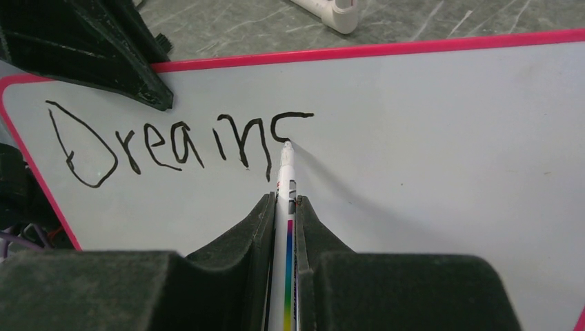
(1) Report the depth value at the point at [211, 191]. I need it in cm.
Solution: 21.7 cm
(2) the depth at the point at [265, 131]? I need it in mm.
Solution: 188 mm
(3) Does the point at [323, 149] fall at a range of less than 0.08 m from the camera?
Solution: nope
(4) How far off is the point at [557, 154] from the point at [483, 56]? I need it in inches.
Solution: 2.7 in
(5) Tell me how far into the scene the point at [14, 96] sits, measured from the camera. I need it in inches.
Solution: 8.3 in
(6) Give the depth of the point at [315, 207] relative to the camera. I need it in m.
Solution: 0.206 m
